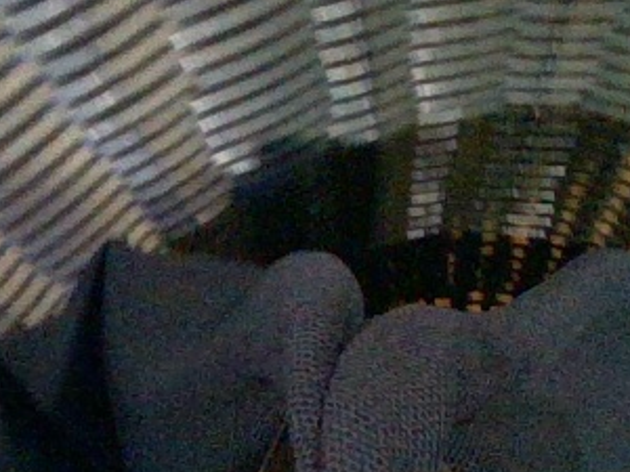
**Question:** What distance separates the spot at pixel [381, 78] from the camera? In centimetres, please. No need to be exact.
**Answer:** Around 25 cm

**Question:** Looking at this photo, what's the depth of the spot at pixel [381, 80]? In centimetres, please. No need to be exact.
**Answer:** Around 25 cm

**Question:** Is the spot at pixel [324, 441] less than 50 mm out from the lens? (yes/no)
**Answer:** No

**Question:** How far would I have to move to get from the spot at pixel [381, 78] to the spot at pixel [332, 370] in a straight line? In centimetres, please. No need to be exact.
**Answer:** Around 17 cm

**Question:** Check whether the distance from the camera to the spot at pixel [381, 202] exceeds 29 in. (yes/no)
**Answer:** No

